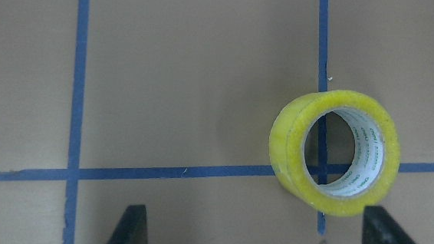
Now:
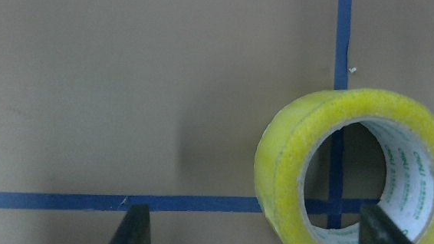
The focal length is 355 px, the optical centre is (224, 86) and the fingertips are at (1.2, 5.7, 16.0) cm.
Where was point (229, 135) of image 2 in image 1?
[251, 124]
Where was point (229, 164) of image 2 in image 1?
[252, 144]
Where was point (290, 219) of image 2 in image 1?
[297, 172]
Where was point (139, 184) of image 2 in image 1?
[194, 159]
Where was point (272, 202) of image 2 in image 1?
[285, 162]
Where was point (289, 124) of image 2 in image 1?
[293, 113]
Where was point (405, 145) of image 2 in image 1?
[364, 124]
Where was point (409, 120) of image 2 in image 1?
[365, 108]
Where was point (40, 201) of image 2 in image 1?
[130, 173]
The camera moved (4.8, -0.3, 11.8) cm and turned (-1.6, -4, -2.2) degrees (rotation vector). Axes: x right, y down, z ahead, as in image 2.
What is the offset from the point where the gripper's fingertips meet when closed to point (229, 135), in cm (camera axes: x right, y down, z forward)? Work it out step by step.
Match in image 1: (251, 124)
Lens distortion: small
Without the rotation = (251, 124) rotated by (1.6, 4, 2.2) degrees = (275, 116)
Shift in x = 275 - 229 = 46 px
Pixels from centre = 275 - 224 = 51 px
Depth = (focal length * move right - pixels from centre * move ahead) / shift = (355 * 4.8 - 51 * 11.8) / 46 = (1704 - 601.8) / 46 = 1102.2 / 46 = 24.0 cm
Right of the camera = (x - centre x) * depth / focal length = (229 - 224) * 24.0 / 355 = 0.3 cm
Down from the camera = (y - centre y) * depth / focal length = (135 - 86) * 24.0 / 355 = 3.3 cm
From the fingertips = (right, down, depth) - fingertips = (0.3, 3.3, 24.0) - (1.2, 5.7, 16.0) = (-0.9, -2.4, 8.0) cm
Is that point where the fingertips would close? no
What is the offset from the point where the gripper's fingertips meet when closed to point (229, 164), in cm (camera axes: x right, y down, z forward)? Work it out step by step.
Match in image 1: (252, 144)
Lens distortion: small
Without the rotation = (252, 144) rotated by (1.6, 4, 2.2) degrees = (275, 136)
Shift in x = 275 - 229 = 46 px
Pixels from centre = 275 - 224 = 51 px
Depth = (focal length * move right - pixels from centre * move ahead) / shift = (355 * 4.8 - 51 * 11.8) / 46 = (1704 - 601.8) / 46 = 1102.2 / 46 = 24.0 cm
Right of the camera = (x - centre x) * depth / focal length = (229 - 224) * 24.0 / 355 = 0.3 cm
Down from the camera = (y - centre y) * depth / focal length = (164 - 86) * 24.0 / 355 = 5.3 cm
From the fingertips = (right, down, depth) - fingertips = (0.3, 5.3, 24.0) - (1.2, 5.7, 16.0) = (-0.9, -0.4, 8.0) cm
Is that point where the fingertips would close? no
